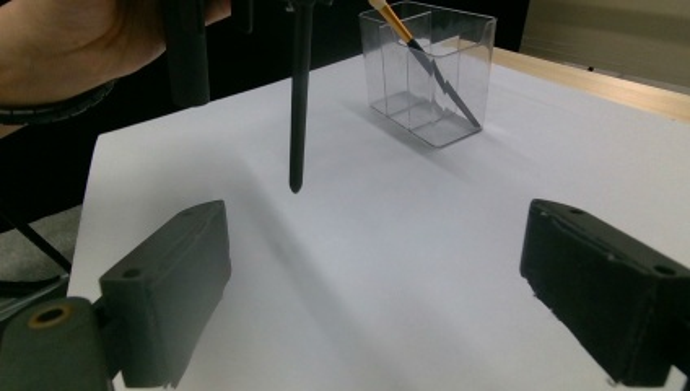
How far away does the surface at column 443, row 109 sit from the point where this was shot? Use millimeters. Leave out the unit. 304
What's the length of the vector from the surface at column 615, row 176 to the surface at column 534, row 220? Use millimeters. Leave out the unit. 230
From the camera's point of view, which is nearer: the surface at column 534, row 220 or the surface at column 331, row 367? surface at column 534, row 220
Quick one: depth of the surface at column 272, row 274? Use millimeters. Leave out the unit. 237
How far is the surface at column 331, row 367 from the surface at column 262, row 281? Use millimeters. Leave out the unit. 77
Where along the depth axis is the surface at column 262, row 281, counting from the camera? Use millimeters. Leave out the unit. 234
